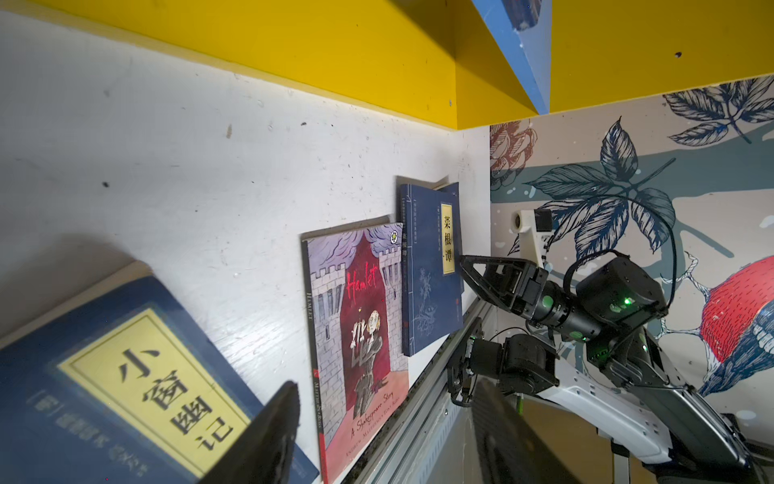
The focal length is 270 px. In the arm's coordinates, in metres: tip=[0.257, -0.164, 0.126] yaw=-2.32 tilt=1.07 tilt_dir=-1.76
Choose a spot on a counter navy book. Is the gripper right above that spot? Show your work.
Counter navy book: at (127, 402)
Going straight down, the gripper lands at: (213, 333)
Gap right in the image ≈ -0.041 m
Gap up in the image ≈ -0.013 m
Image right, in the arm's axes = (cos(yaw), sin(yaw)) = (cos(-2.32), sin(-2.32)) = (-0.681, -0.732)
Image up, in the arm's axes = (-sin(yaw), cos(yaw)) = (0.732, -0.681)
Move = gap right × image right + gap up × image up = -0.041 × (-0.681, -0.732) + (-0.013) × (0.732, -0.681) = (0.018, 0.039) m
New position = tip + move = (0.257, -0.164) + (0.018, 0.039) = (0.275, -0.125) m
Distance to move = √(0.018² + 0.039²) = 0.043 m
Lined up (within 0.02 m)? 0.043 ≥ 0.02, so no
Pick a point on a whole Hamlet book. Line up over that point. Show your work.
Whole Hamlet book: at (353, 259)
Going straight down, the gripper lands at: (213, 333)
Gap right in the image ≈ 0.113 m
Gap up in the image ≈ 0.034 m
Image right, in the arm's axes = (cos(yaw), sin(yaw)) = (cos(-2.32), sin(-2.32)) = (-0.681, -0.732)
Image up, in the arm's axes = (-sin(yaw), cos(yaw)) = (0.732, -0.681)
Move = gap right × image right + gap up × image up = 0.113 × (-0.681, -0.732) + 0.034 × (0.732, -0.681) = (-0.052, -0.106) m
New position = tip + move = (0.257, -0.164) + (-0.052, -0.106) = (0.205, -0.270) m
Distance to move = √((-0.052)² + (-0.106)²) = 0.118 m
Lined up before the move (within 0.02 m)? 0.118 ≥ 0.02, so no
